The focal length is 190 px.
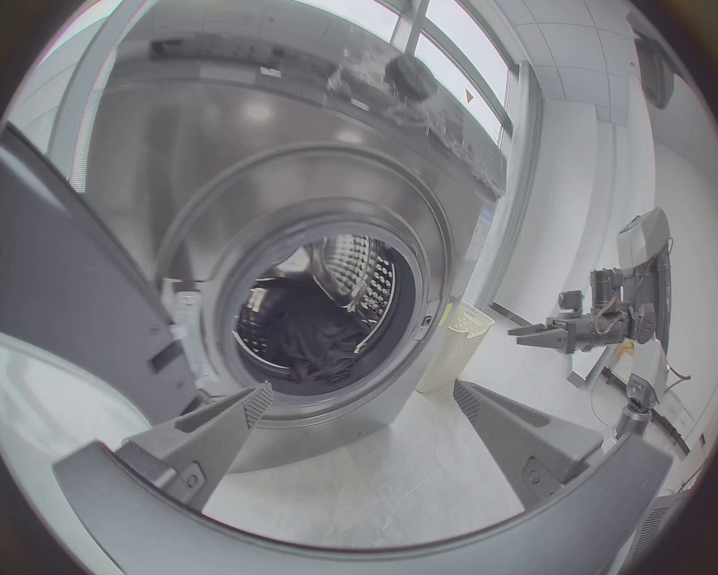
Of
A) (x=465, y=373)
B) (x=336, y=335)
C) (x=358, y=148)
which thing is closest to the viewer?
(x=358, y=148)

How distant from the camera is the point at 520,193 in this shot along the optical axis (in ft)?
4.724

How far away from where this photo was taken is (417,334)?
14.95 inches

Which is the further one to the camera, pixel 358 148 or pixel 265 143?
pixel 358 148

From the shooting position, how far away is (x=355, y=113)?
141 millimetres

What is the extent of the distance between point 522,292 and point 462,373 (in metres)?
1.700

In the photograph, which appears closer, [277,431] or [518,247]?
[277,431]

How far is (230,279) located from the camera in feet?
0.542

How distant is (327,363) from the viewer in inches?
13.83

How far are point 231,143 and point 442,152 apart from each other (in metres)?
0.229

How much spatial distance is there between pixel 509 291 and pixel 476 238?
2319mm

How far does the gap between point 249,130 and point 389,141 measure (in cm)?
13.2

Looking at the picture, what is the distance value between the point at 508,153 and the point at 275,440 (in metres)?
2.476

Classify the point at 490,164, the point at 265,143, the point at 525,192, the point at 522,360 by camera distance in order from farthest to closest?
1. the point at 525,192
2. the point at 522,360
3. the point at 490,164
4. the point at 265,143

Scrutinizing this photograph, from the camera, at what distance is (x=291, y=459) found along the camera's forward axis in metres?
0.390

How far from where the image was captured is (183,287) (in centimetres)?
14.5

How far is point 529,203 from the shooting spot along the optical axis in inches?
66.67

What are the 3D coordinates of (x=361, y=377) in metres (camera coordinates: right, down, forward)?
(0.005, 0.178, 0.360)

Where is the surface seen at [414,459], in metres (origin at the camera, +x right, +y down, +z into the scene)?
(0.178, 0.550, 0.480)

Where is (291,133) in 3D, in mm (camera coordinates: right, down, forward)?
(-56, -128, 131)

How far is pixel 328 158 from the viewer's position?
158 millimetres

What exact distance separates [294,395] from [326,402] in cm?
7.1

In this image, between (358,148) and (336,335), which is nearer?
(358,148)
